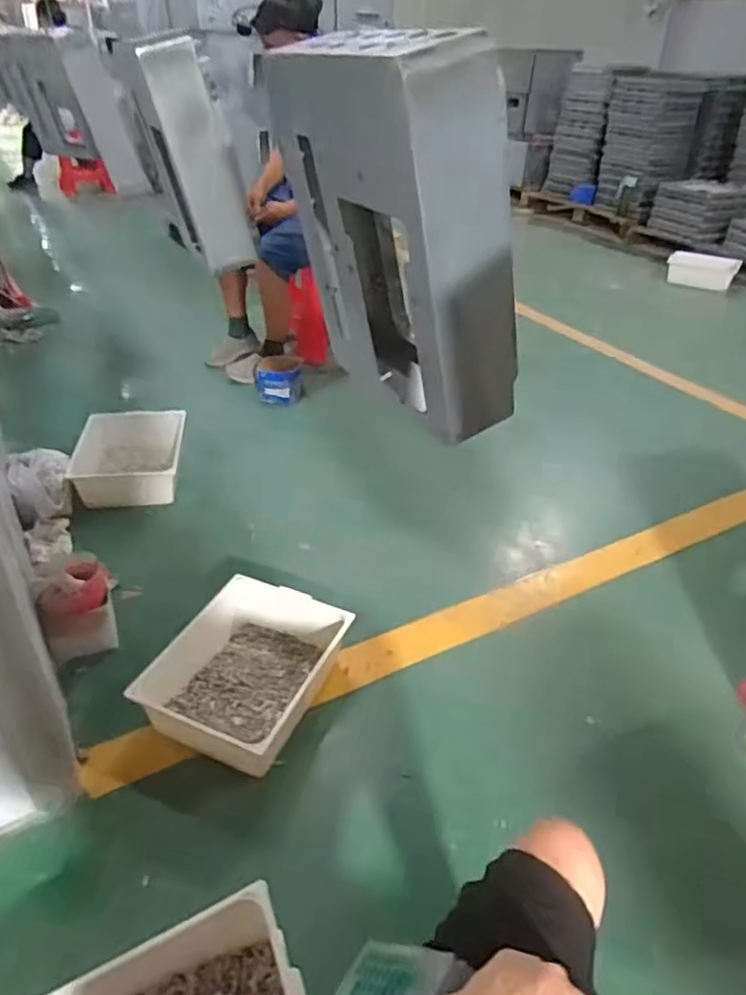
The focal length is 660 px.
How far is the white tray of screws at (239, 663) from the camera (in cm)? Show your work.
Endpoints: (285, 586), (189, 750)
Physical size ≈ 36.4 cm
Size in pixels = √((285 - 189)² + (750 - 586)²) = 190 px
Depth = focal length · physical size / size in pixels = 660 · 36.4 / 190 = 126.4 cm
